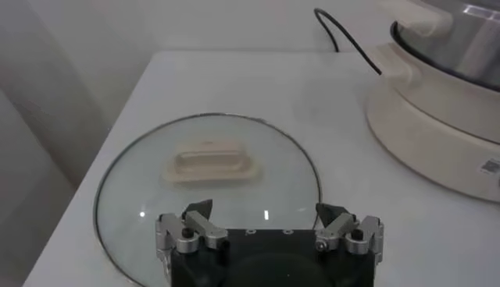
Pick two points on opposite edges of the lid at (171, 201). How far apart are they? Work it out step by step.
Physical size ≈ 29.0 cm
Opposite edges: (96, 231), (303, 150)
Apparent size = √((303 − 96)² + (231 − 150)²) = 222 px
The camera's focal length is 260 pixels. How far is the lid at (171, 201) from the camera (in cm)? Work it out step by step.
Distance from the camera = focal length × physical size ÷ apparent size = 260 × 29.0 ÷ 222 = 34.0 cm
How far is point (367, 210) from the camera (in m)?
0.329
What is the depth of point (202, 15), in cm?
58.6
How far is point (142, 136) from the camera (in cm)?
40.1
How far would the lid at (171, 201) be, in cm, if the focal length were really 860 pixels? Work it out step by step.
Distance from the camera = focal length × physical size ÷ apparent size = 860 × 29.0 ÷ 222 = 112.3 cm
